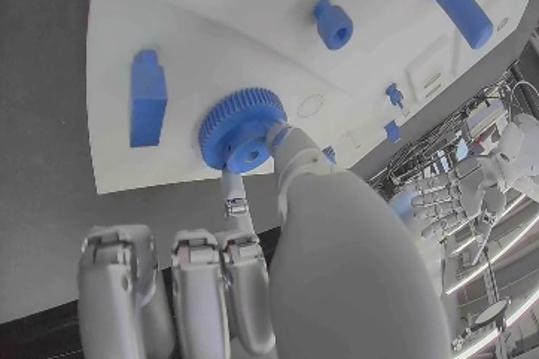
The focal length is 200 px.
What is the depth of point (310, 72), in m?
0.11
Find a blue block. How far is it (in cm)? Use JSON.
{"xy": [148, 97], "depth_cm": 5.2}
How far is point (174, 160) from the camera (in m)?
0.12
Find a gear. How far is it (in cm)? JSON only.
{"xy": [241, 128], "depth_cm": 11.2}
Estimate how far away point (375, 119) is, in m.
0.24
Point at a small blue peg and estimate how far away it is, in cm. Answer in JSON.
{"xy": [331, 21], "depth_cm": 6.2}
